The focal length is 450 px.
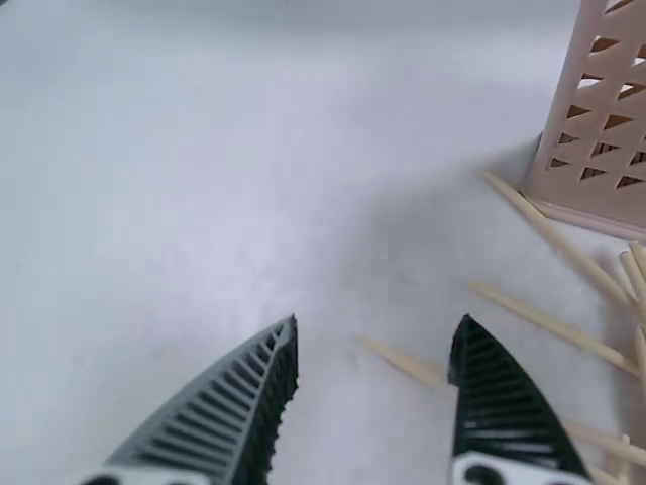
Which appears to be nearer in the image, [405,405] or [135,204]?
[405,405]

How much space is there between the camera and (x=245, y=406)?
0.315 feet

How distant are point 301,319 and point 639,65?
0.17 m

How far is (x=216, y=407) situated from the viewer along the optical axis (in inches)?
3.69

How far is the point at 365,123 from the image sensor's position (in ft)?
0.98

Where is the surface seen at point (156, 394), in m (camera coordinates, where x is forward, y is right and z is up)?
(0.210, -0.076, -0.069)

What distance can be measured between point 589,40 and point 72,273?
27.5 cm

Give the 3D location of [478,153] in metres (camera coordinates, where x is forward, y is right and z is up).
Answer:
(0.269, 0.092, 0.053)

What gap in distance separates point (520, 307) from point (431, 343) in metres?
0.04

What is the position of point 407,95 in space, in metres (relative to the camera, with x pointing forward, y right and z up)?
(0.309, 0.057, 0.100)

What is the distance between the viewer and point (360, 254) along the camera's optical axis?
239mm

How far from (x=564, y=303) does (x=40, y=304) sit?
268mm

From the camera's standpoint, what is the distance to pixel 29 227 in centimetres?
29.0

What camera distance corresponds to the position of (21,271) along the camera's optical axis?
26.9 cm

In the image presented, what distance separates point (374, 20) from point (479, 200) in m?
0.20

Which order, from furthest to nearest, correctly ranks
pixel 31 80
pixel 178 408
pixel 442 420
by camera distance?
pixel 31 80 → pixel 442 420 → pixel 178 408

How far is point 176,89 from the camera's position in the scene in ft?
1.17

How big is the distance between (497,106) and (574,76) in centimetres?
11.0

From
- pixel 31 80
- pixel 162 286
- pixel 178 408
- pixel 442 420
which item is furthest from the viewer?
pixel 31 80

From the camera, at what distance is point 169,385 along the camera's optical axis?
0.21 m

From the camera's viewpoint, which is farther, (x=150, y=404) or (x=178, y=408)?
(x=150, y=404)

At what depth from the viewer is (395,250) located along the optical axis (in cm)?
23.7

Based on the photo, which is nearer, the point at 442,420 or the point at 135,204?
the point at 442,420
